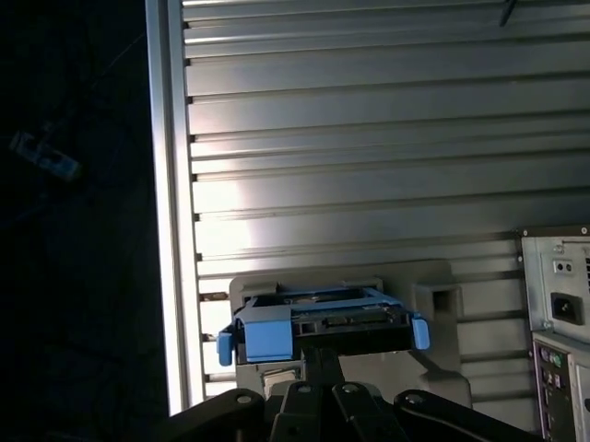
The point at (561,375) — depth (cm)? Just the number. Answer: 31.3
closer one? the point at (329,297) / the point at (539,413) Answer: point at (329,297)
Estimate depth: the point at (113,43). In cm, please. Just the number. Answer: 118.7
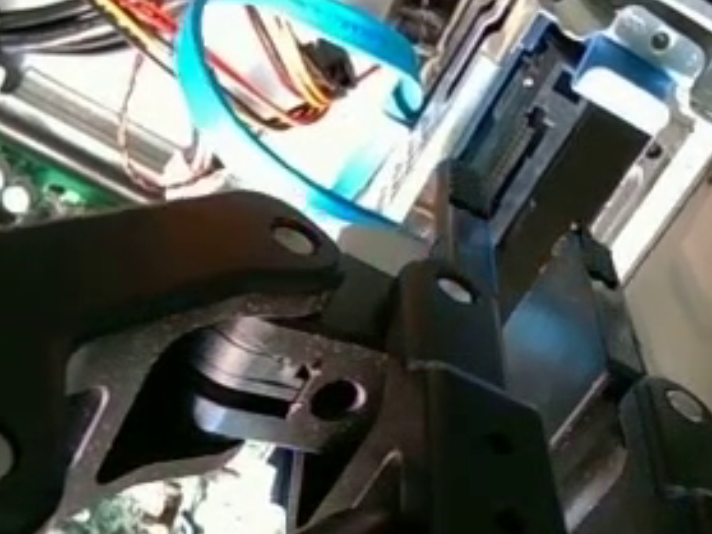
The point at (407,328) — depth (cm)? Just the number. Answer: 11.3
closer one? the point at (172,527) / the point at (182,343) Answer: point at (182,343)
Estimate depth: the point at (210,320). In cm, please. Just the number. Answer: 10.5
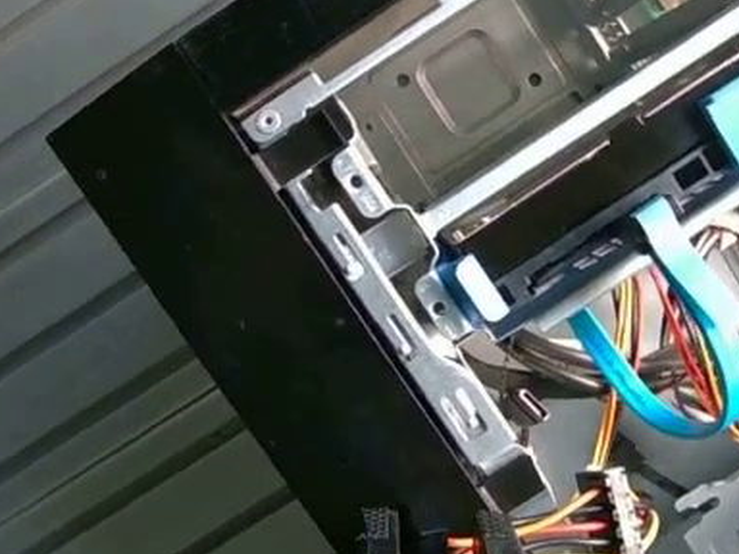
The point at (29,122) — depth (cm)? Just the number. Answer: 33.7
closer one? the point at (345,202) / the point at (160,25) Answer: point at (345,202)
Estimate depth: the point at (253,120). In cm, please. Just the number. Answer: 16.8
